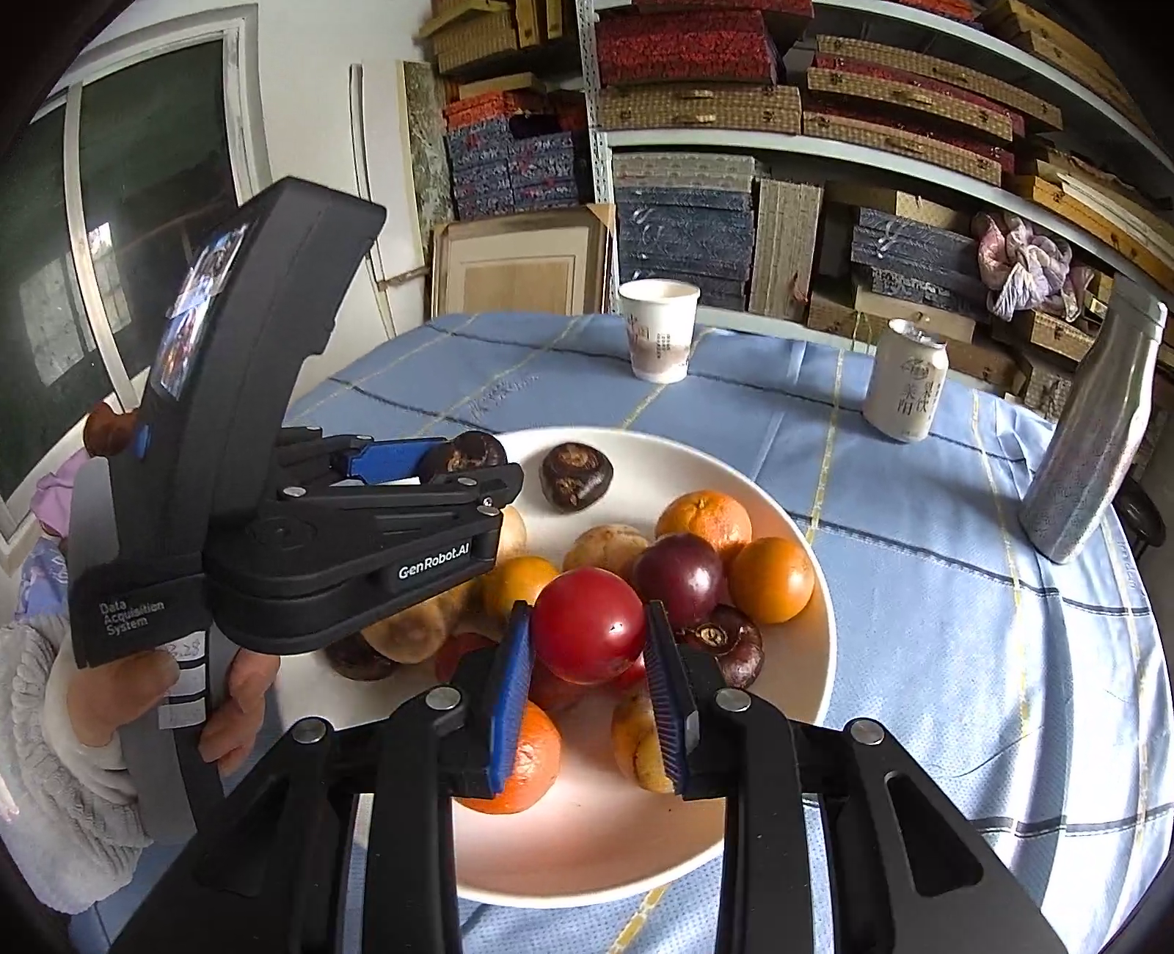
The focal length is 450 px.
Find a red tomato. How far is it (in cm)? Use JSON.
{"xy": [588, 624], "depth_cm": 10.7}
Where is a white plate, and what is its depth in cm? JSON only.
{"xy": [602, 830], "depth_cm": 13.0}
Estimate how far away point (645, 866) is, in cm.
10.5
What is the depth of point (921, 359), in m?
0.262
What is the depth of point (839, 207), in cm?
88.6
